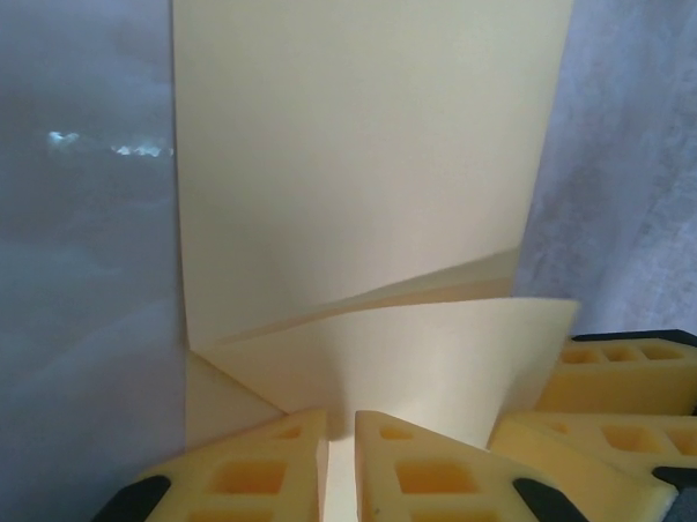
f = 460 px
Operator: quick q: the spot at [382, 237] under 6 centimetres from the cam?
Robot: Nope
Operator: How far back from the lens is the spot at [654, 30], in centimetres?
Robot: Approx. 15.9 centimetres
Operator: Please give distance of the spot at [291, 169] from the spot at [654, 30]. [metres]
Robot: Approx. 0.158 metres
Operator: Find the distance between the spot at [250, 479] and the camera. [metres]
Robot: Approx. 0.071 metres
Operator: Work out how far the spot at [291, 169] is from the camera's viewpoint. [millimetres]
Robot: Approx. 72 millimetres
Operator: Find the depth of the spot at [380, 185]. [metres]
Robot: Approx. 0.086 metres
